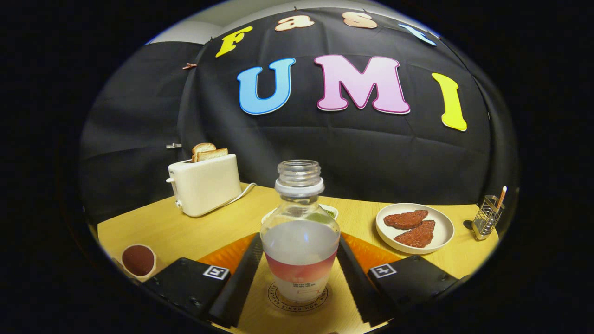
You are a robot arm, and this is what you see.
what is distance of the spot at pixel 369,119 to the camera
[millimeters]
Maybe 458 mm.
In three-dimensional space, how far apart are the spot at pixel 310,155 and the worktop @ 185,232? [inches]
Roughly 19.9 in.
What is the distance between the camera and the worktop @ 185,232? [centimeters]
I'd say 27.3 cm.
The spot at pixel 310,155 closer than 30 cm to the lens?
no
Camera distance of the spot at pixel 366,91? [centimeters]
About 43.0 cm from the camera.
